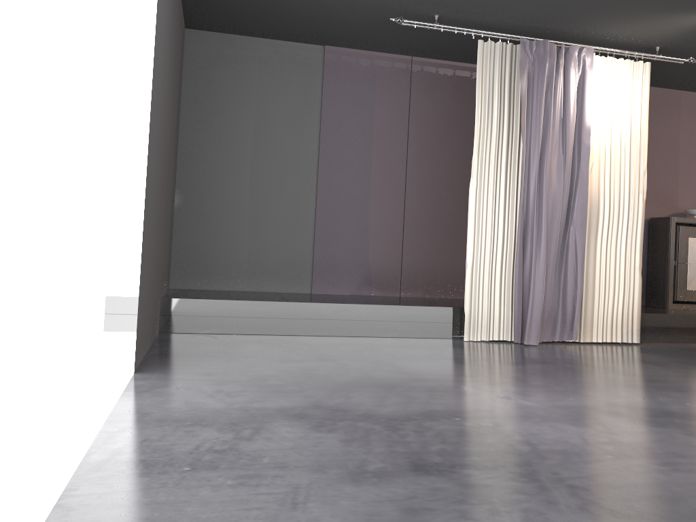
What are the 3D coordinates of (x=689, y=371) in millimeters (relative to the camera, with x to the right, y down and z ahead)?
(2626, 1078, 4629)

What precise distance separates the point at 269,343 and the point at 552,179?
3.01m

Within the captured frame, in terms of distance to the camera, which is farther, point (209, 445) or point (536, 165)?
point (536, 165)

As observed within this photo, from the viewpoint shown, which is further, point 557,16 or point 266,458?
point 557,16

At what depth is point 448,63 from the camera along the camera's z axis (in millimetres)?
6861

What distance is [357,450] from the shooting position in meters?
2.41

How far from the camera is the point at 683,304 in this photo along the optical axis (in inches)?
277

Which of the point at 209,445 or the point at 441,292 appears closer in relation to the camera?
the point at 209,445

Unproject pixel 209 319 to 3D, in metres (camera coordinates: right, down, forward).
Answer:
(-1.21, 0.77, 5.25)

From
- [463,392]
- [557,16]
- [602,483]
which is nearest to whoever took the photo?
[602,483]

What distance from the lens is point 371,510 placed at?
73.1 inches

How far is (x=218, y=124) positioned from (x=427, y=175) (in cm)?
236

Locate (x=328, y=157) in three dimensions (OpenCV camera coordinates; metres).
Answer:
(-0.21, -0.80, 6.54)

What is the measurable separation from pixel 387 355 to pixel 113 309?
2.35 m

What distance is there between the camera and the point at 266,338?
5.14 metres

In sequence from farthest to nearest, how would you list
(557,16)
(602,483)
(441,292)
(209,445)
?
(441,292), (557,16), (209,445), (602,483)

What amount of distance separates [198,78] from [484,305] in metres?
3.70

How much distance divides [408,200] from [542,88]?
187 cm

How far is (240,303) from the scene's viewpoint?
17.4 ft

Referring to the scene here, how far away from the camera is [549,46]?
5.68 meters

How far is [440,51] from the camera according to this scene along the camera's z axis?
657 centimetres

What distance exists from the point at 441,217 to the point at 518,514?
5059 millimetres

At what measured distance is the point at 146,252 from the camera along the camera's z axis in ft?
12.6
